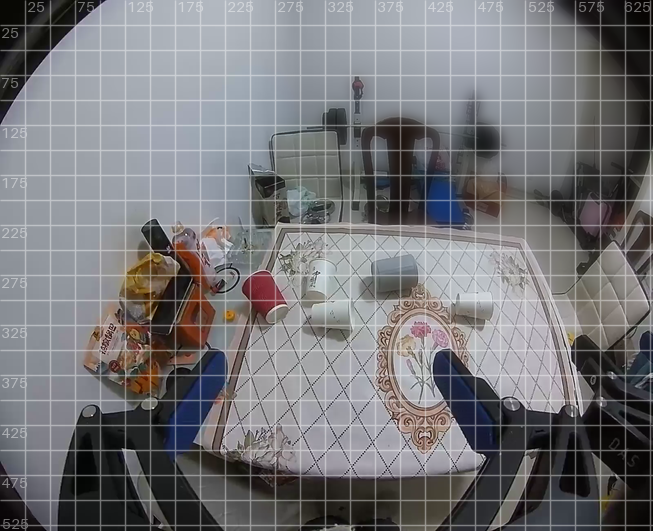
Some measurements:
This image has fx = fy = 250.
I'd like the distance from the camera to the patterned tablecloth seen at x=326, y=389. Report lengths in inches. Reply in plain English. 19.1 in.
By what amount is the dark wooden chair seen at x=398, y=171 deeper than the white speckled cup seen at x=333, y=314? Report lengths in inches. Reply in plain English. My estimate is 27.3 in.
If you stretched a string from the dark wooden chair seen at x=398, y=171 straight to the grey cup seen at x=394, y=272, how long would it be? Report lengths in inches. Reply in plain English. About 34.7 in, straight-line.
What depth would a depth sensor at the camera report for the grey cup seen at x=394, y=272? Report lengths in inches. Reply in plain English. About 22.8 in from the camera.
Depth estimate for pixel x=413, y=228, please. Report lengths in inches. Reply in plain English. I'd estimate 31.0 in.
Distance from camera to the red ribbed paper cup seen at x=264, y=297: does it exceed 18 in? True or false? True.
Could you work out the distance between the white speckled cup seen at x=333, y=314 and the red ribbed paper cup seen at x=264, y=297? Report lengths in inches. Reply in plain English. About 6.5 in, straight-line.
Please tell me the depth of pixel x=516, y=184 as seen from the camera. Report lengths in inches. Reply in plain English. The camera is 84.7 in from pixel x=516, y=184.
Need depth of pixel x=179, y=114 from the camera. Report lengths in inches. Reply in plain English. Roughly 22.2 in from the viewpoint.
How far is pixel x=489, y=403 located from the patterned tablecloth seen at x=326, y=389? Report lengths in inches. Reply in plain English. I'd say 18.2 in.
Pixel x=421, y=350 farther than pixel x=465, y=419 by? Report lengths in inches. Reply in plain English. That's about 17.4 in.
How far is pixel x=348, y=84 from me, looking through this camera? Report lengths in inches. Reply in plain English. Close to 66.7 in.
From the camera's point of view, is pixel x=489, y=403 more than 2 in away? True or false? True.
